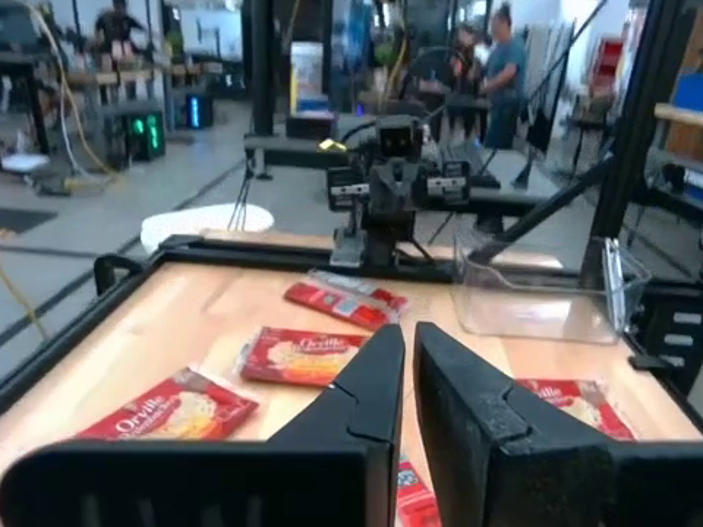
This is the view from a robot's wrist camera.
What's the depth to pixel column 66, row 255, in centimeters? 275.5
Give the depth of pixel column 63, row 211 relative to the camera. Answer in centimeters. 338.9
Please report the distance between the lens and pixel column 119, row 300. Answer in centimeters. 66.5
Tell me how far into the scene pixel column 284, row 122 sits, measured from the camera. Answer in centimeters. 117.4
Along the viewing direction, how far away is pixel column 54, row 280, in centimeters? 247.8
In this picture, how far from the camera is pixel column 533, row 350, in centimeters? 61.8
